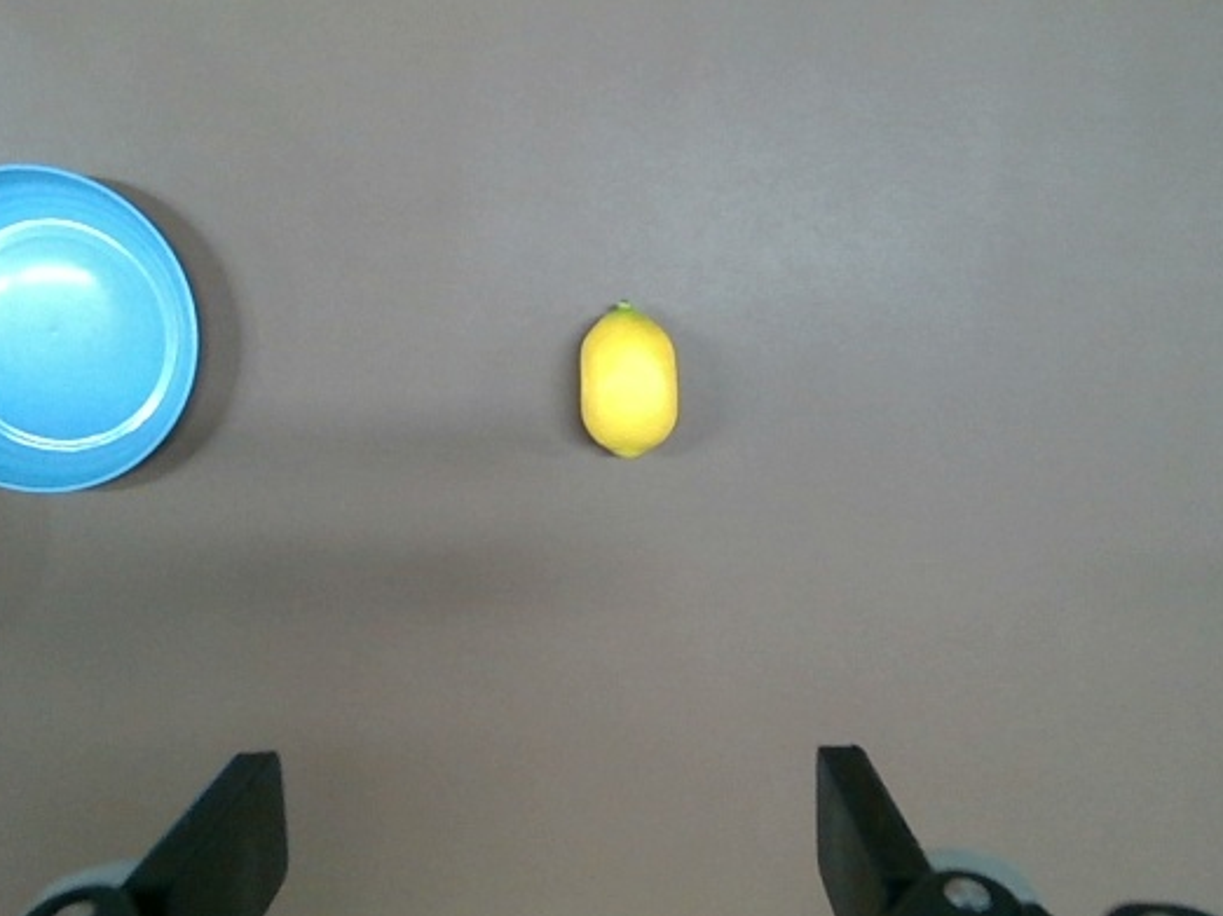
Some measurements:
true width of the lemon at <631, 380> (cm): 5.4
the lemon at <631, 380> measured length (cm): 9.3
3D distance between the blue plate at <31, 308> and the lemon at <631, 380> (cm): 37.6
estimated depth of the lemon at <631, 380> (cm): 51.8
